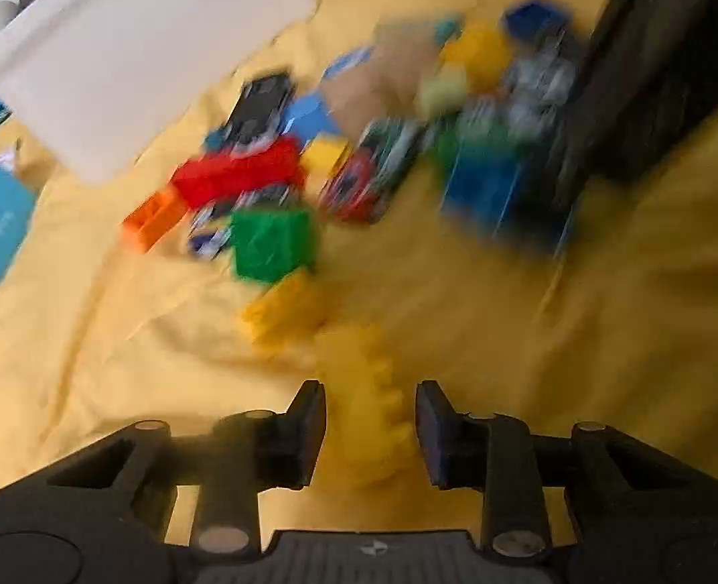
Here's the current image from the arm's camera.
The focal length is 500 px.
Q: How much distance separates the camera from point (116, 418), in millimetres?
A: 203 mm
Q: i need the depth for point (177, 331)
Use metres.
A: 0.218 m
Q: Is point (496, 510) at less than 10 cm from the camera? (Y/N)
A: Y
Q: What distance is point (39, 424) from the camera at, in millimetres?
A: 215 mm
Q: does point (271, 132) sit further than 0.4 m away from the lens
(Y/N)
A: N
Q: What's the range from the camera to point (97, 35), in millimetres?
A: 253 mm
